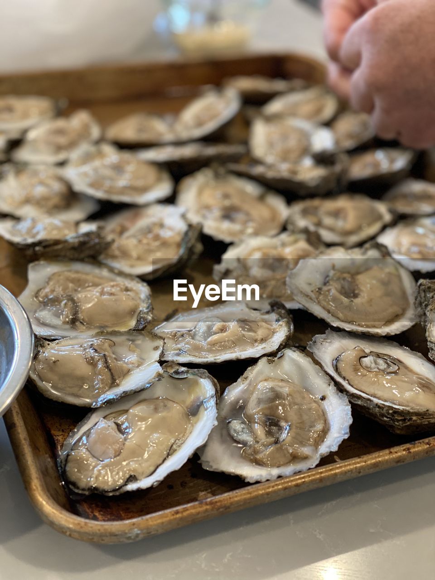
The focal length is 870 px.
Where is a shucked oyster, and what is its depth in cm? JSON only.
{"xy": [141, 434], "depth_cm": 41.4}
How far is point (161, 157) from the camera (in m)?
0.594
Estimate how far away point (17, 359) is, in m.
0.392
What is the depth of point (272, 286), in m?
0.502
